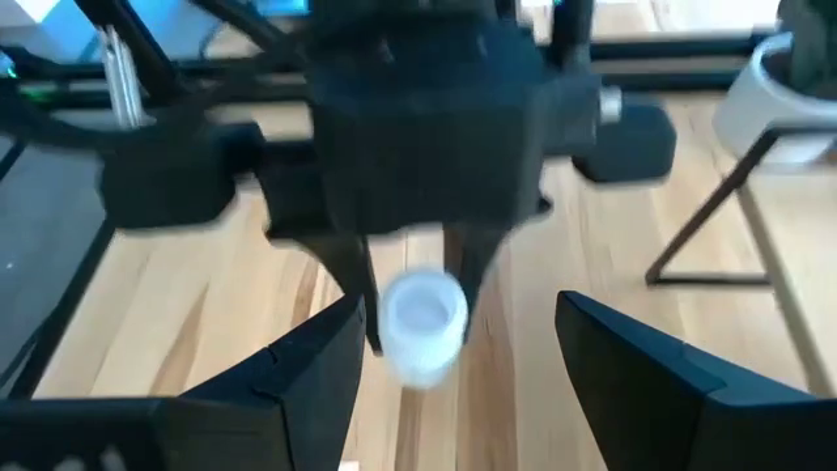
True or false: from the camera, it is false that the white bottle at pixel (423, 321) is left of the potted plant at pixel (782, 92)?
A. false
B. true
A.
If the potted plant were pushed directly toward the centre of the photo, which way would it move in the image, right or left?
A. left
B. right
A.
Dragging both straight at the camera, does the white bottle at pixel (423, 321) reach it after the potted plant?
A. yes
B. no
B.
Suppose we store range-from-camera for the white bottle at pixel (423, 321) and the potted plant. Which gets the maximum of the two ranges, the white bottle at pixel (423, 321) or the potted plant?
A. the white bottle
B. the potted plant
B.
